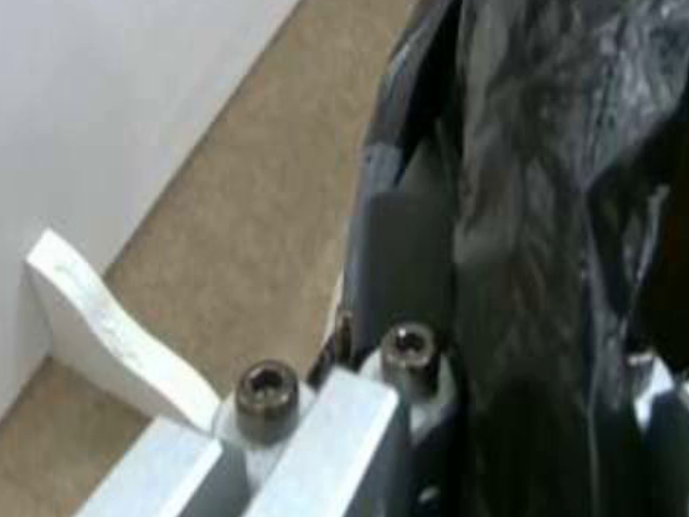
> Identify the one closer to the camera: point [413, 423] or point [3, 340].
Options: point [413, 423] | point [3, 340]
point [413, 423]
> Which sits in front relative to the camera, point [190, 375] or point [431, 413]?
Options: point [431, 413] | point [190, 375]
point [431, 413]
> How far is point [315, 191] from where the picture was taken?
Options: 17.3 cm | 33.7 cm | 65.9 cm | 128.9 cm
65.9 cm
